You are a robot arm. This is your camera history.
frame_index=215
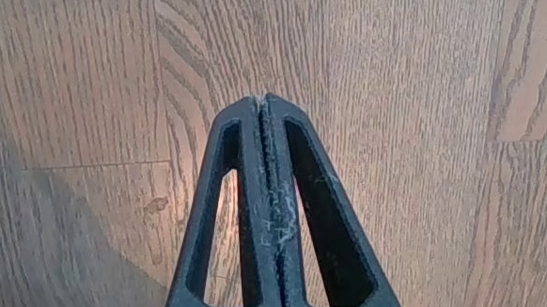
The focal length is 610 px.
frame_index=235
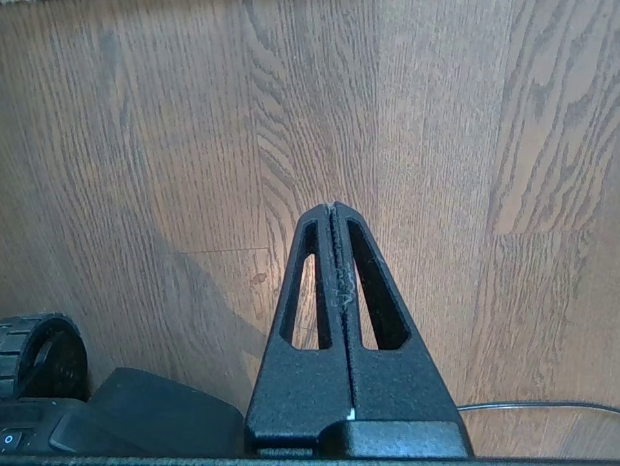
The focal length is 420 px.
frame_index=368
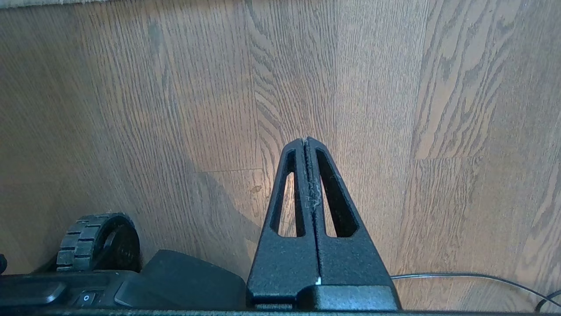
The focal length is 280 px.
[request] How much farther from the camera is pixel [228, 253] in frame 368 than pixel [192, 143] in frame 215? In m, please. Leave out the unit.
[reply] 0.088
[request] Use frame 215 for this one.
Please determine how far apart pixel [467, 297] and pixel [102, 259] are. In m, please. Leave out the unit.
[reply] 0.321
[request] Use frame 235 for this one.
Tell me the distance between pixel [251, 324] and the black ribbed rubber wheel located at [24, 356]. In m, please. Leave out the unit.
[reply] 0.248
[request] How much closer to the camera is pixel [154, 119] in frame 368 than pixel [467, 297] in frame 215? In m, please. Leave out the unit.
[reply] 0.096
